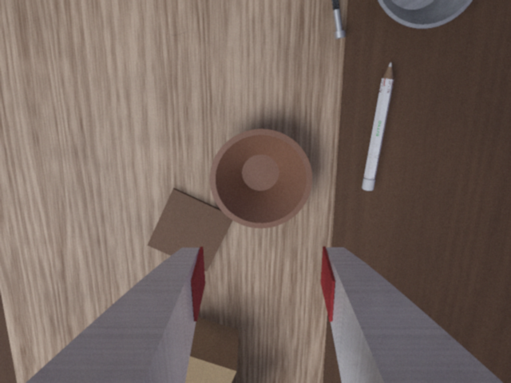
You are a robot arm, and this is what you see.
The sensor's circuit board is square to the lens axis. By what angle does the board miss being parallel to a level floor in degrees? 16
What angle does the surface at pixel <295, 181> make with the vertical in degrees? 39
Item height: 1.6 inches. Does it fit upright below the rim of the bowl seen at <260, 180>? No.
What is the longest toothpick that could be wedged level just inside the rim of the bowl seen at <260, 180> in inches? 2.9
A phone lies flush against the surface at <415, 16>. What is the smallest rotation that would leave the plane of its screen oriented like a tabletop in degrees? 60
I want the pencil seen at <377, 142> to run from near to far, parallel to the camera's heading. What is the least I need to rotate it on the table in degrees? 6
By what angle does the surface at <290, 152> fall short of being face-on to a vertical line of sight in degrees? 51
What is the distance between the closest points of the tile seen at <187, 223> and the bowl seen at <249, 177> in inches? 0.7
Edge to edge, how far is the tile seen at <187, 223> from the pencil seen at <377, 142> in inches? 4.5
